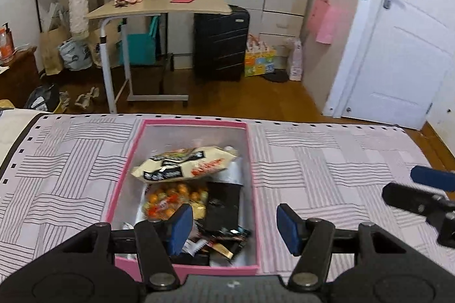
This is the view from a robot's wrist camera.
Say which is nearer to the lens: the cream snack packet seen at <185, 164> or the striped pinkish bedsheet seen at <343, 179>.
The cream snack packet, by the look of it.
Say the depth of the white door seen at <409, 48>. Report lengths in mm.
I'd say 1153 millimetres.
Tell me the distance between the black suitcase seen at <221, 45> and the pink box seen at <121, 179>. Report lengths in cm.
That's roughly 137.6 centimetres.
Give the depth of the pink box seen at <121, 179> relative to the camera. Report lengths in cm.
Approximately 35.5 centimetres.
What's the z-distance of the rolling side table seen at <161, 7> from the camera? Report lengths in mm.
Close to 815 millimetres.
